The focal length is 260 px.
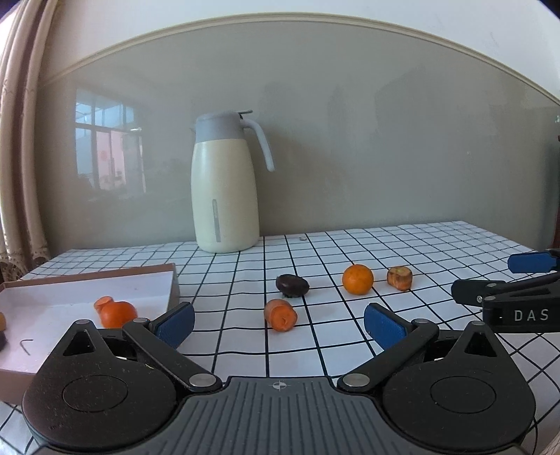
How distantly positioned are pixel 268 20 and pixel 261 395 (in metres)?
0.72

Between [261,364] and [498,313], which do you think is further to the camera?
[261,364]

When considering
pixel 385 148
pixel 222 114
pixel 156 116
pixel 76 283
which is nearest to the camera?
pixel 76 283

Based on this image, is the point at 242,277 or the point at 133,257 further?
the point at 133,257

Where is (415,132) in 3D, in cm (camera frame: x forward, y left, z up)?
(56.8, -35.0, 28.2)

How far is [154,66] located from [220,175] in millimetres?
375

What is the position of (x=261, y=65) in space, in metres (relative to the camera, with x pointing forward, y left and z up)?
(0.509, 0.043, 0.412)

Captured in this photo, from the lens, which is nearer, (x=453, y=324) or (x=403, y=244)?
(x=453, y=324)

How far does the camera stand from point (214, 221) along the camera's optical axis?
0.47 metres

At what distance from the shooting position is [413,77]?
1.729ft

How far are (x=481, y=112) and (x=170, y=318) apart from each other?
920 millimetres

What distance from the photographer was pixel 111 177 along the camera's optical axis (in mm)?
551

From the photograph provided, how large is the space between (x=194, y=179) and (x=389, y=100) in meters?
0.50

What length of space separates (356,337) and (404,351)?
17.4 centimetres

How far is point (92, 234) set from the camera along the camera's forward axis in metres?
0.58

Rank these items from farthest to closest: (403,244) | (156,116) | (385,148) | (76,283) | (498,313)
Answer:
(385,148), (156,116), (403,244), (76,283), (498,313)

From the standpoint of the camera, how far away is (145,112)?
0.52 m

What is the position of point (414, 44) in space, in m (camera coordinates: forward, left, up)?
(0.499, -0.374, 0.547)

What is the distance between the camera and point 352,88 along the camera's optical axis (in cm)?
53.4

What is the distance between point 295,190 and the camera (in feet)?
1.94

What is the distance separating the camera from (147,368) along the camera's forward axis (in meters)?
0.06

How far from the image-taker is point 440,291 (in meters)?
0.29

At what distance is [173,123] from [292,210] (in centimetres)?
35.3
